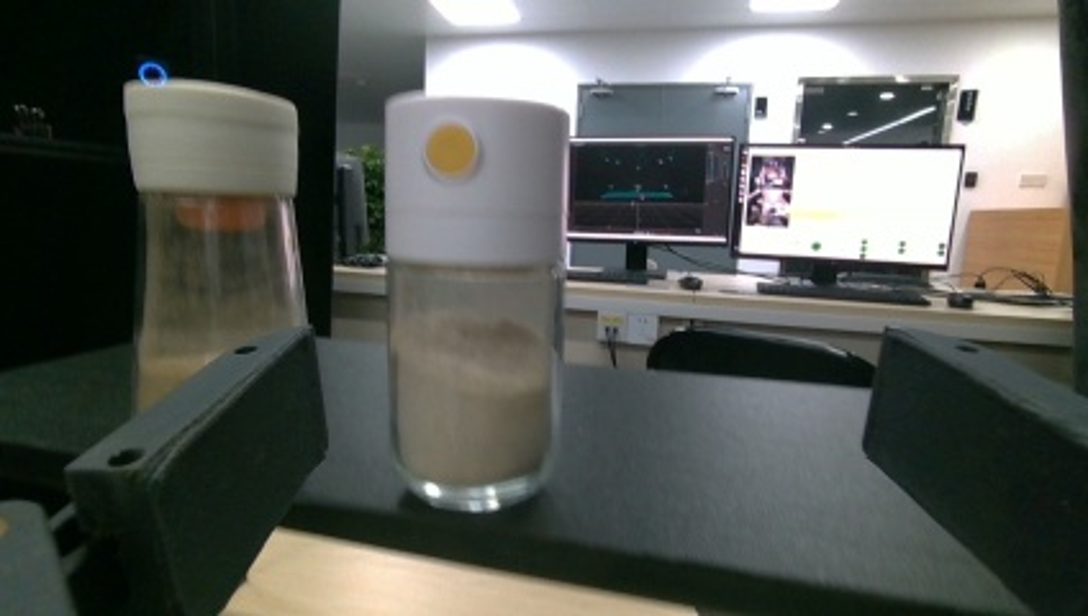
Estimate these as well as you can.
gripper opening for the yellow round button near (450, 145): 0.015 m.
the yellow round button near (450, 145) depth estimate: 0.168 m.
